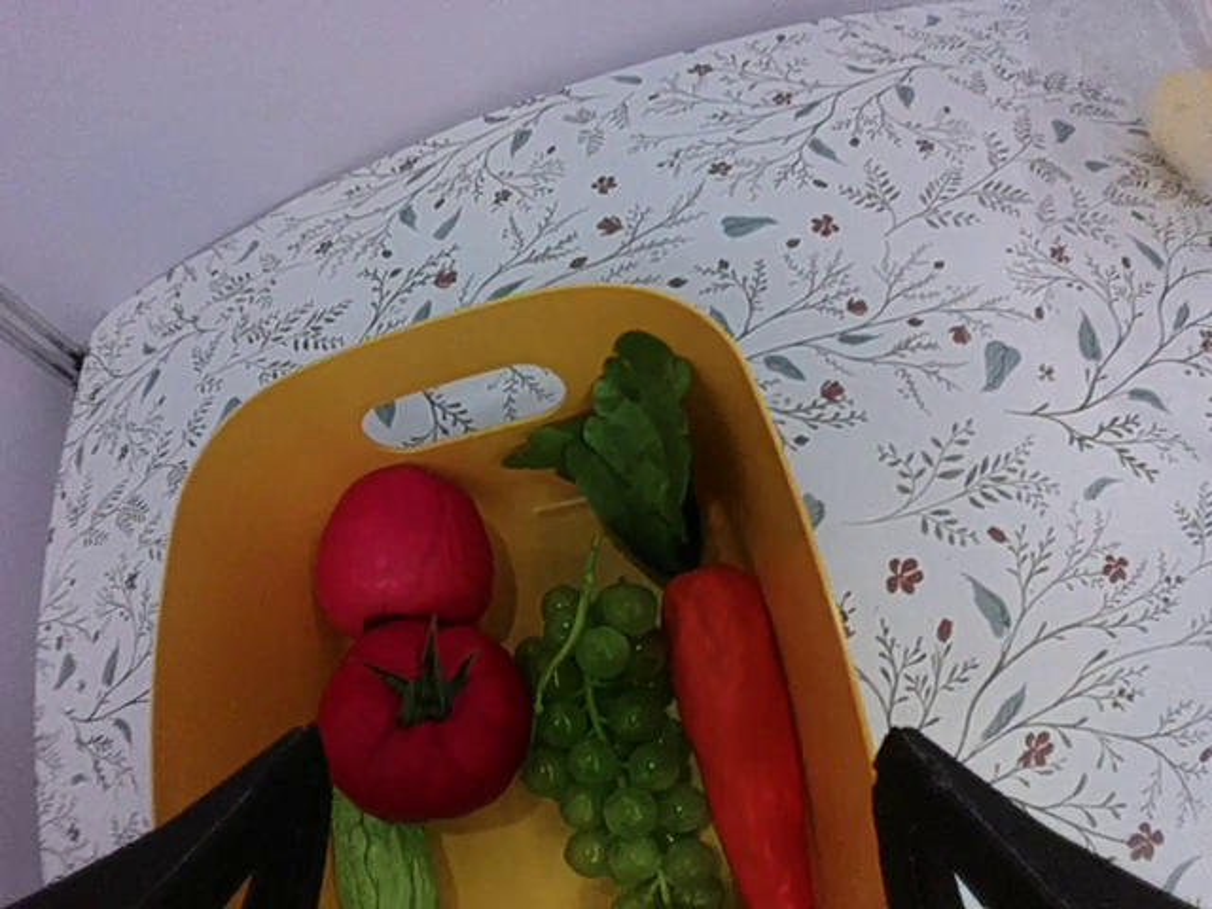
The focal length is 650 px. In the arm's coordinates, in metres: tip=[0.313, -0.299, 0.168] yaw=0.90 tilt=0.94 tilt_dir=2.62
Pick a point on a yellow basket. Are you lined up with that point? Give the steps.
Yellow basket: pixel (228, 550)
Where the gripper would land, going straight down: (677, 764)
Error right in the image: about -0.162 m
Error up in the image: about 0.069 m
Image right, in the arm's axes = (cos(yaw), sin(yaw)) = (cos(0.90), sin(0.90)) = (0.622, 0.783)
Image up, in the arm's axes = (-sin(yaw), cos(yaw)) = (-0.783, 0.622)
Move = error right * image right + error up * image up = -0.162 * (0.622, 0.783) + 0.069 * (-0.783, 0.622) = (-0.155, -0.084) m
Goal = tip + move = (0.313, -0.299) + (-0.155, -0.084) = (0.158, -0.383) m
Distance to move = sqrt((-0.155)^2 + (-0.084)^2) = 0.176 m
Lined up (within 0.02 m)? 0.176 >= 0.02, so no
